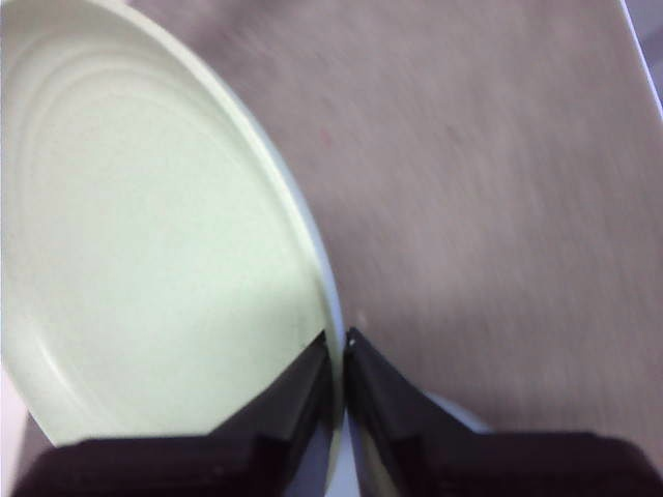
Q1. Taking depth into account, what's the distance between the pale-looking plate at (146, 238) and the spot at pixel (453, 42)?
A1. I get 31.3 cm.

Q2. What's the depth of the pale-looking plate at (146, 238) in this frame?
A2. That's 15.8 cm.

Q3. Would you say the spot at pixel (631, 53) lies more than 69 cm from where the camera is? True or false?
A3. False.

Q4. In this image, which is closer: the spot at pixel (202, 356) or the spot at pixel (51, 405)?
A4. the spot at pixel (202, 356)

